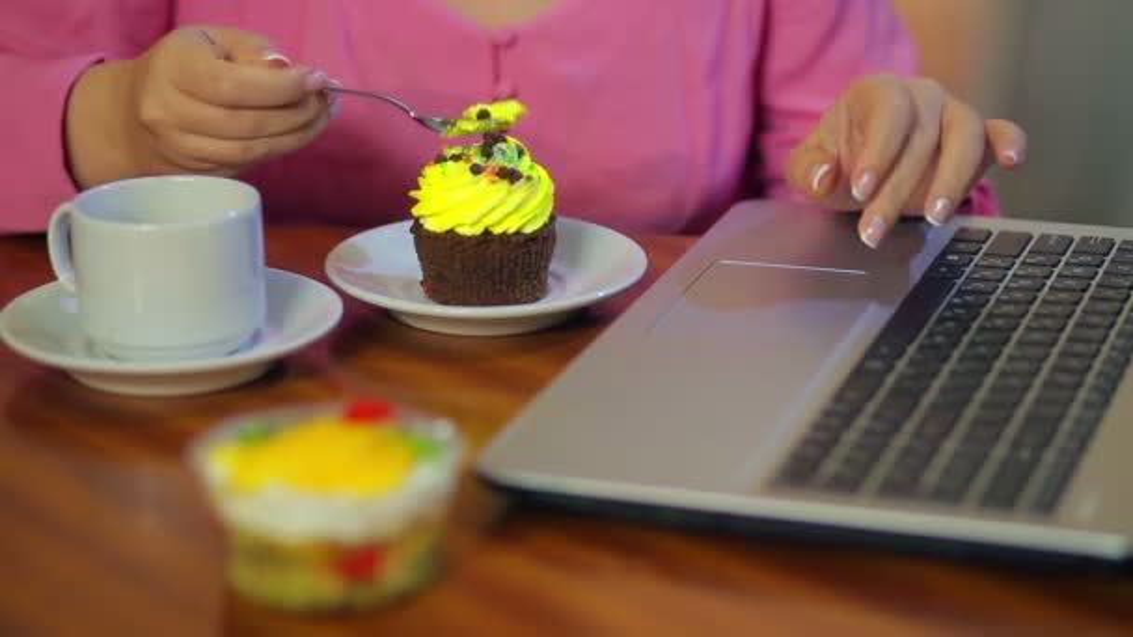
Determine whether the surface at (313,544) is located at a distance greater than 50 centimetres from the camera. Yes
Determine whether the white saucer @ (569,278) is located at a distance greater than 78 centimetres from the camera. Yes
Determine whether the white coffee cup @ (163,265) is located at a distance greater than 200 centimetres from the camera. No
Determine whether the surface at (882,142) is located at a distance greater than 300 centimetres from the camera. No
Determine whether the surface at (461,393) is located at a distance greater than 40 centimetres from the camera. Yes
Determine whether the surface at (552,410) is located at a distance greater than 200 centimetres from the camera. No
